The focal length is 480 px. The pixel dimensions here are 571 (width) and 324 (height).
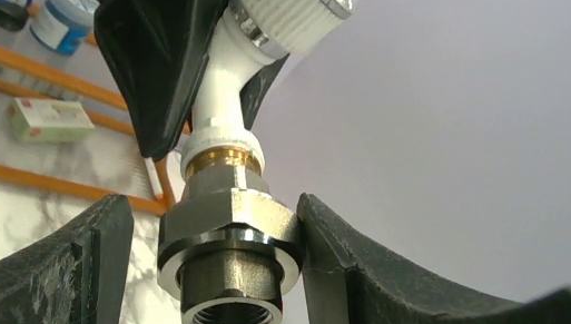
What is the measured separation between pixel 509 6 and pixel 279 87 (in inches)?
17.07

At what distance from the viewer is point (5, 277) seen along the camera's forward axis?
0.080 m

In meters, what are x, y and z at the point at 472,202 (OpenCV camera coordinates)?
(0.252, 0.054, 0.692)

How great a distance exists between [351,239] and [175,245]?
0.045 meters

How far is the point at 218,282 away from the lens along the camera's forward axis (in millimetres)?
114

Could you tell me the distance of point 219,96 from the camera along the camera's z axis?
0.168 meters

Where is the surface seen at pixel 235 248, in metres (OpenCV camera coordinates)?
(-0.013, 0.021, 0.119)

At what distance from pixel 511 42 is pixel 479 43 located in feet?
0.149

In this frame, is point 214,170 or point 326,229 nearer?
point 326,229

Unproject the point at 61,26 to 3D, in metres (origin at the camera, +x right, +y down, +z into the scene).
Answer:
(-0.270, -0.164, 0.548)

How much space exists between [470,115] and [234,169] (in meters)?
0.655

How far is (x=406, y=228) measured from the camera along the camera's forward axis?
0.741 m

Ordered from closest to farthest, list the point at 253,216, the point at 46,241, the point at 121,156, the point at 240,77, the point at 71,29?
1. the point at 46,241
2. the point at 253,216
3. the point at 240,77
4. the point at 71,29
5. the point at 121,156

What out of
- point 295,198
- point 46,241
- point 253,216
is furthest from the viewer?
point 295,198

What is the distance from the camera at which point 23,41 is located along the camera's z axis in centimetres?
54.8

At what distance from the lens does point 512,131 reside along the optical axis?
2.239 feet

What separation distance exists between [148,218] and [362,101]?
412 mm

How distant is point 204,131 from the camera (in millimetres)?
151

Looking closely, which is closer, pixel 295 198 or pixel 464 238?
pixel 464 238

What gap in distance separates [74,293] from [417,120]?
733mm

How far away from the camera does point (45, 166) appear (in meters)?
0.644

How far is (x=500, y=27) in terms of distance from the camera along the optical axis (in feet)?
2.403

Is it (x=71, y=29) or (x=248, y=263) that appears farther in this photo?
(x=71, y=29)
